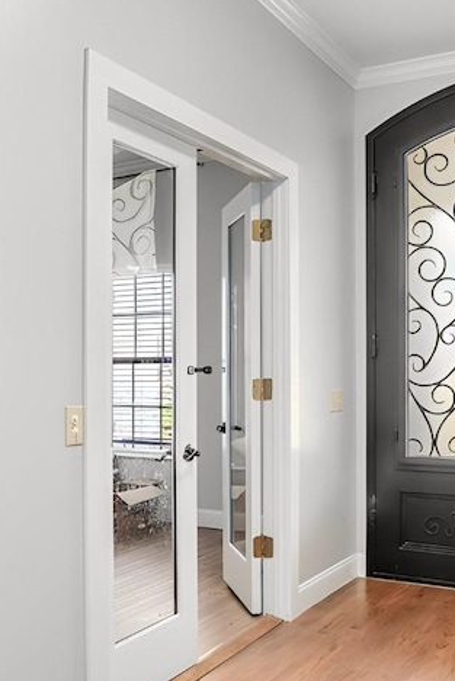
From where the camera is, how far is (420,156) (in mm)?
4361

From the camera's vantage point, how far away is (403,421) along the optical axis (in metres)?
4.36

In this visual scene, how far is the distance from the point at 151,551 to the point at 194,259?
3.76ft

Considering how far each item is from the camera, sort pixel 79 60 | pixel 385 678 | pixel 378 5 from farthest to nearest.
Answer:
1. pixel 378 5
2. pixel 385 678
3. pixel 79 60

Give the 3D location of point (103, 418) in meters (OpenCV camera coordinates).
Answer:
(-0.38, 0.25, 2.52)

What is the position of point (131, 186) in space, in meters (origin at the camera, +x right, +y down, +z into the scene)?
(-0.35, -0.57, 3.00)

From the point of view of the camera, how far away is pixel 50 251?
234 centimetres

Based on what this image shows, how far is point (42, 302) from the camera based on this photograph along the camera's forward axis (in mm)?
2310

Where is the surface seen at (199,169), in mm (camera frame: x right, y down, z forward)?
(-203, -1331, 6267)

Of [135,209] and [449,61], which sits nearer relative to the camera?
[135,209]

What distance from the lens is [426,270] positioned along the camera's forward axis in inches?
170

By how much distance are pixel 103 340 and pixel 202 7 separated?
146cm

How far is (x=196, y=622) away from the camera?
3.27 m

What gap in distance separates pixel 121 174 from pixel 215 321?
3.27m

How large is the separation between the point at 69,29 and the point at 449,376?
2680 mm

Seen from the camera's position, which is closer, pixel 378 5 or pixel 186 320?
pixel 186 320

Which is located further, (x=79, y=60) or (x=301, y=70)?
(x=301, y=70)

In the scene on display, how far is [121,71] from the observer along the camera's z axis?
2.63m

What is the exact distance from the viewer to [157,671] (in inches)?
115

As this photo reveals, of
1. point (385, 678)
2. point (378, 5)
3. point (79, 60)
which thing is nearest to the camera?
point (79, 60)

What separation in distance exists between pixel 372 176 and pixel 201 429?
2.61 meters

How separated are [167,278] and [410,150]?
1.98 metres

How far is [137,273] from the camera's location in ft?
9.97
